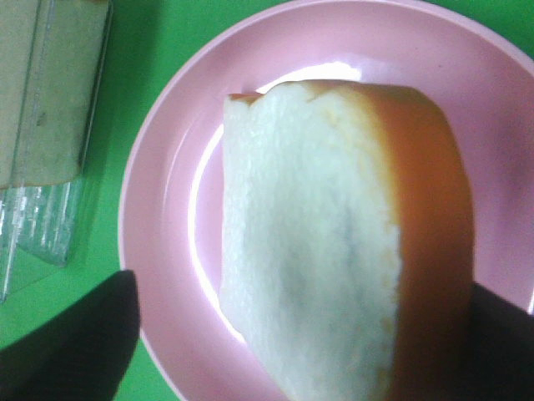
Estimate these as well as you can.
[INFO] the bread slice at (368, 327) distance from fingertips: 1.4 inches.
